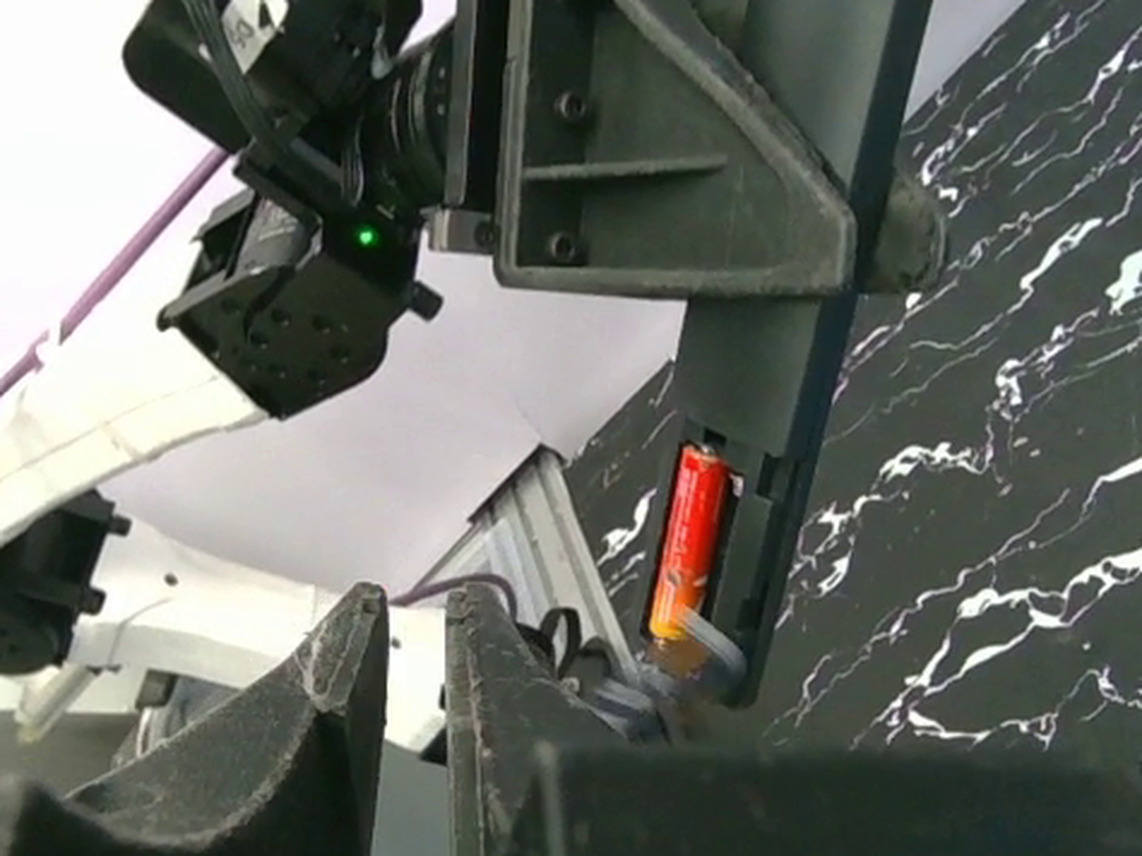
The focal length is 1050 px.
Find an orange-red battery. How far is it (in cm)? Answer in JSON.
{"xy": [700, 491], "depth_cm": 21.0}
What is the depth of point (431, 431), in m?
0.86
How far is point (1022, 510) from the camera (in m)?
0.52
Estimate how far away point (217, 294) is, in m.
0.35
